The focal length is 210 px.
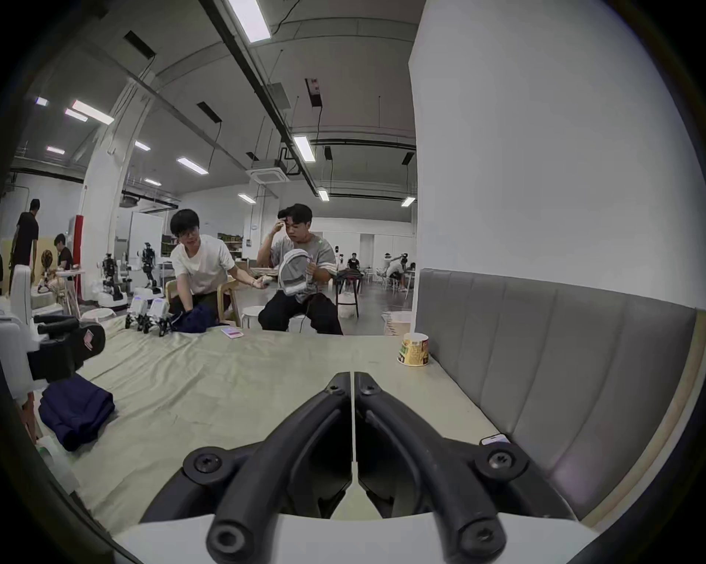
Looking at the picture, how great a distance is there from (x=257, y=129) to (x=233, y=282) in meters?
6.305

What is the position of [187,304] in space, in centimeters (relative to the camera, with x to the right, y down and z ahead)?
(-100.8, 13.7, 102.1)

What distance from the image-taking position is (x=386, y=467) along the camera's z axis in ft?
0.195

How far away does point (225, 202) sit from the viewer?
284.86 inches

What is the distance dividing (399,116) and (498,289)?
236.58 inches

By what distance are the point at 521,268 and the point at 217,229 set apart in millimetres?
9165

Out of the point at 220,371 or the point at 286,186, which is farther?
the point at 286,186

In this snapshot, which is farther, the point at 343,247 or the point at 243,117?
the point at 343,247

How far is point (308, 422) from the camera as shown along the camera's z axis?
63 mm

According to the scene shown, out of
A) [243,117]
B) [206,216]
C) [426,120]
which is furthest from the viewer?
[206,216]

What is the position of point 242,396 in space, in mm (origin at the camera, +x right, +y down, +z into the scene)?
(-311, 322, 484)

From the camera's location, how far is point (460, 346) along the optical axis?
61.5cm

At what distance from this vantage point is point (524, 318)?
0.356 meters

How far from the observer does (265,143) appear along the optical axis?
557.4cm

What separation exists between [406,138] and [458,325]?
5.929 m

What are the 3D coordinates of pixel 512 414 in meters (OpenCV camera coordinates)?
(0.368, 0.306, 0.327)

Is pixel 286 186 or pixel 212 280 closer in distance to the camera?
pixel 212 280

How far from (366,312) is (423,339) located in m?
3.157

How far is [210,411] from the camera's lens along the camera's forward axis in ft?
1.264

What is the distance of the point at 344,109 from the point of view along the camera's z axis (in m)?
4.387

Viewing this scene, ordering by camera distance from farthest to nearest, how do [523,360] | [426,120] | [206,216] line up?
[206,216] → [426,120] → [523,360]

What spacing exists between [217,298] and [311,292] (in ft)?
2.279

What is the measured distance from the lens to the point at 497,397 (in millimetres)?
394
